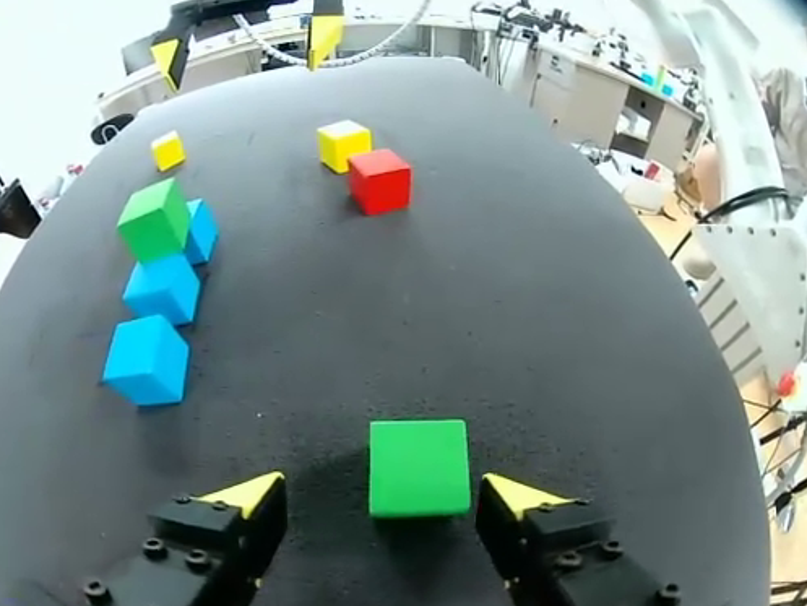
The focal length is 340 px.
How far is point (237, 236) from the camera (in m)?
0.202
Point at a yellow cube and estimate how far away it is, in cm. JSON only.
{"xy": [341, 140], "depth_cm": 21.0}
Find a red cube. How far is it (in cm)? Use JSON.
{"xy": [382, 177], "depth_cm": 18.3}
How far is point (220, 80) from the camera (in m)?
2.006
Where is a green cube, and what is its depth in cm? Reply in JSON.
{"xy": [418, 457], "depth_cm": 9.8}
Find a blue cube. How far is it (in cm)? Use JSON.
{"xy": [146, 364], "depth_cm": 12.0}
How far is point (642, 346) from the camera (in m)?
0.154
